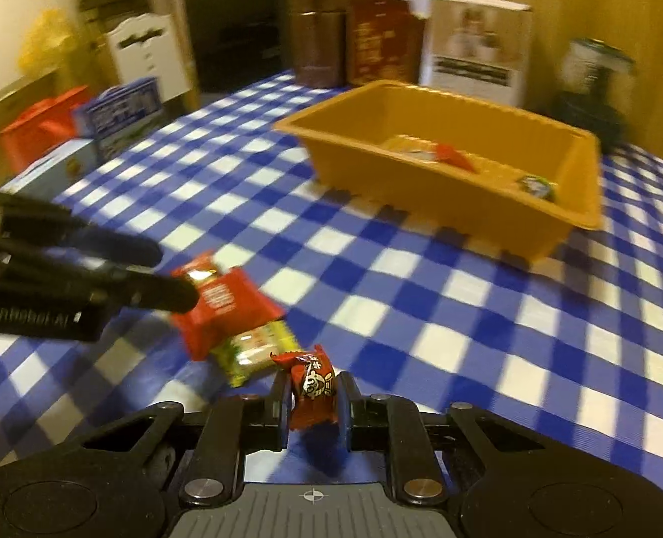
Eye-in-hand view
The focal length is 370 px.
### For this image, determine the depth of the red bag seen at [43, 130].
824 mm

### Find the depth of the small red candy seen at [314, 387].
131 mm

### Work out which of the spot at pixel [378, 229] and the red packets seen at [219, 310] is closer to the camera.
the red packets seen at [219, 310]

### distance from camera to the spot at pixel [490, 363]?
202 mm

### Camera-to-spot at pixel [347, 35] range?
546 mm

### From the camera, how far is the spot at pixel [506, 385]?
190 mm

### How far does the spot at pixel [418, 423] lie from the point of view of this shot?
79 mm

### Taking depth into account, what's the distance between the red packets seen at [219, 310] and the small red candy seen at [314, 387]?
98 mm

